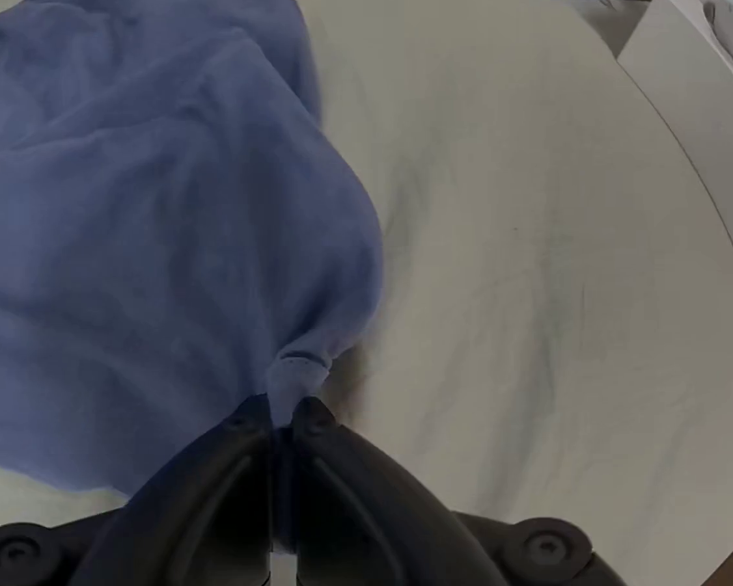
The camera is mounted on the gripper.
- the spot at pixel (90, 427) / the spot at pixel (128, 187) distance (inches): 4.0
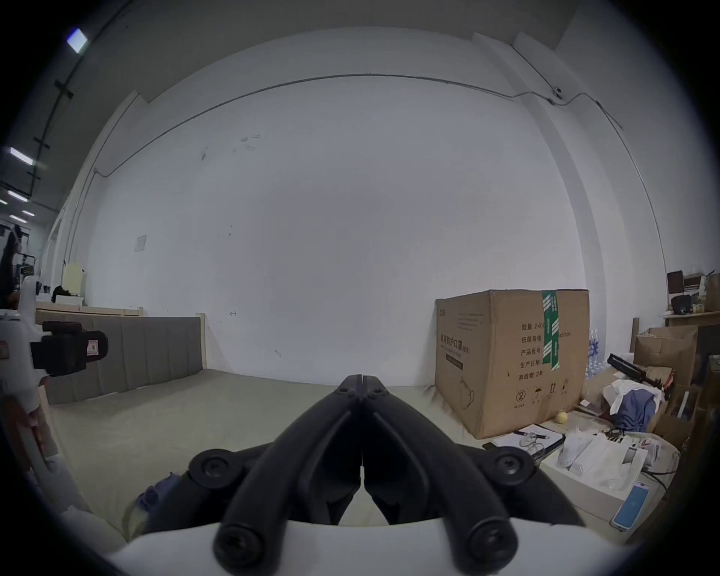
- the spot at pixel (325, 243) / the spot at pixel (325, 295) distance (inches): 12.4
